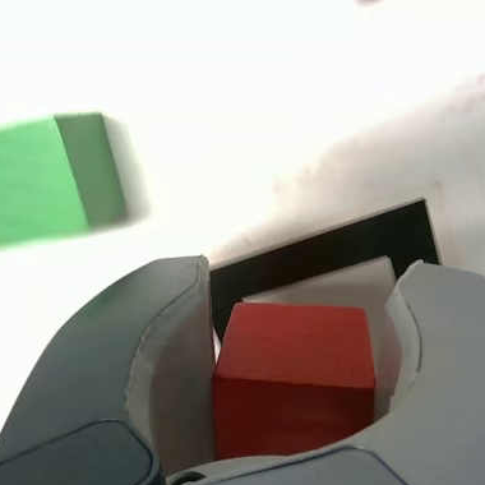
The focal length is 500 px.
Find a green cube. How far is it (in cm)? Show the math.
Pixel: (41, 178)
Edge pixels: (28, 122), (54, 237)
Apparent span = √((54 - 28)² + (237 - 122)²) = 118 px
Real span ≈ 3.8 cm
Distance from the camera = focal length · real span / apparent span = 500 · 3.8 / 118 = 16.1 cm
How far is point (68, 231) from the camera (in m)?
0.172
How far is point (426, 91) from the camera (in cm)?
17.3
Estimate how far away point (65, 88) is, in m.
0.193
